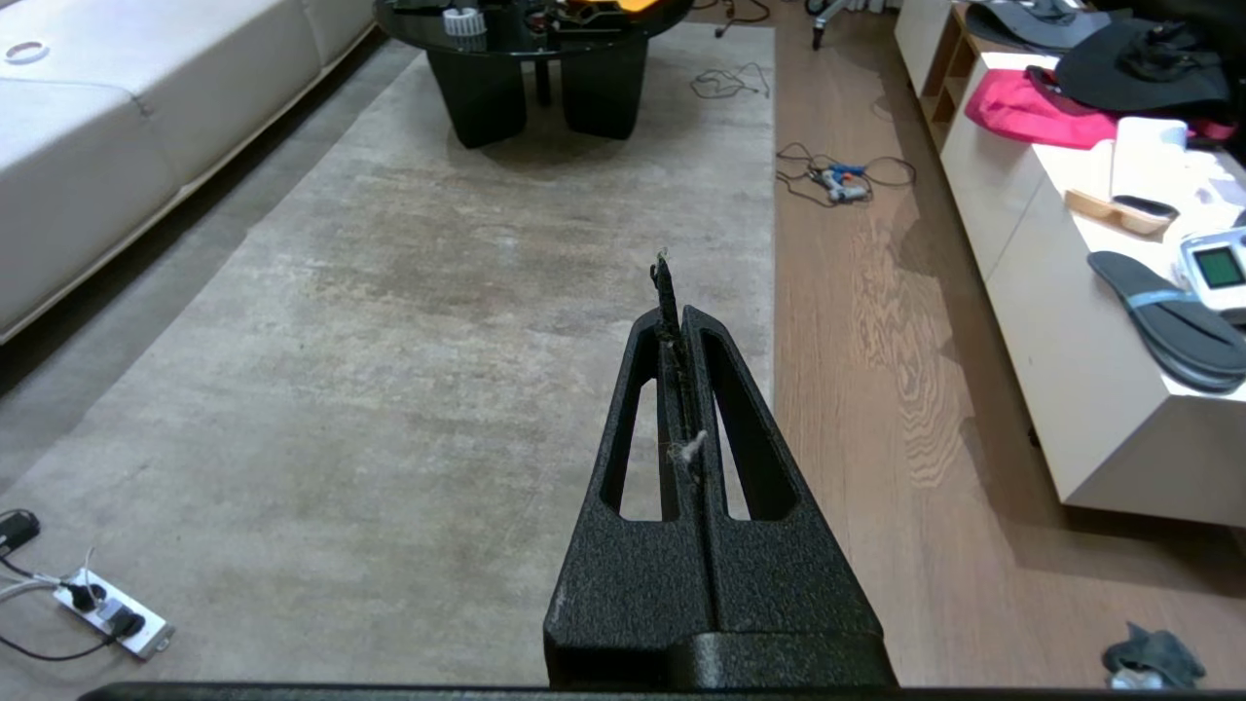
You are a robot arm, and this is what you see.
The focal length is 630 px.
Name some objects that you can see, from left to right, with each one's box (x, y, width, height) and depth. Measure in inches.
1. white sofa: [0, 0, 372, 344]; 56.5 in
2. white power strip: [53, 569, 122, 92]; 39.1 in
3. black round table: [374, 0, 319, 148]; 72.8 in
4. white cabinet: [940, 59, 104, 218]; 56.3 in
5. white cabinet: [984, 171, 262, 356]; 36.7 in
6. black cap: [1056, 18, 176, 100]; 52.9 in
7. black flip-flop: [1087, 251, 159, 142]; 33.9 in
8. gray cloth: [1103, 622, 103, 66]; 37.4 in
9. white handheld meter: [1178, 227, 68, 98]; 37.4 in

